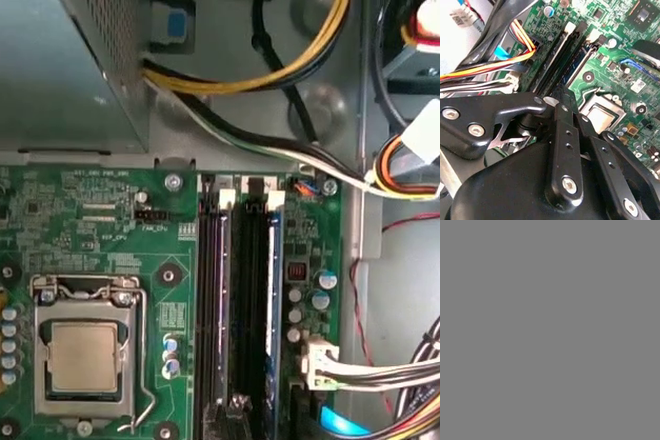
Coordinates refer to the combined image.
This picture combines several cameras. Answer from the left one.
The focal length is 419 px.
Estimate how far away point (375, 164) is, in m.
0.172
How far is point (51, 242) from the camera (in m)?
0.194
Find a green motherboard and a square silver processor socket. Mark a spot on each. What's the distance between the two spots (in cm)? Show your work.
Green motherboard: pixel (75, 221), depth ≈ 19.4 cm
Square silver processor socket: pixel (86, 357), depth ≈ 19.0 cm
Difference across the image ≈ 6.3 cm
Depth difference = 19.4 - 19.0 = 0.4 cm
Straight-line distance = √(difference across the image² + depth difference²) = √(6.3² + 0.4²) = 6.3 cm
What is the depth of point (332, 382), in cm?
17.4
